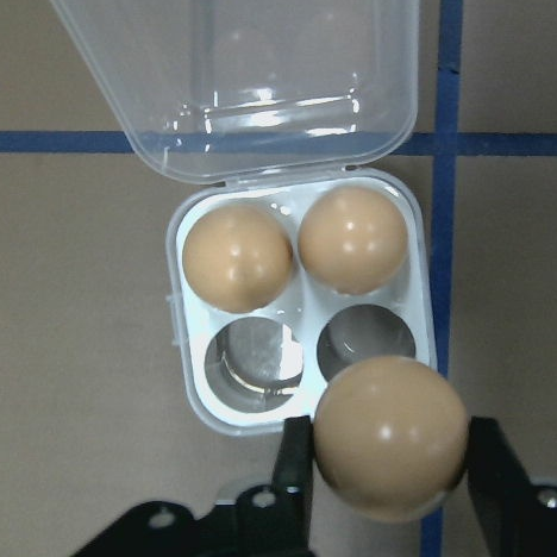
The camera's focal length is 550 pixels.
The real width of the brown egg @ (236, 252) is roughly 4.0 centimeters.
The brown egg @ (236, 252) appears at a camera distance of 19.5 centimeters.
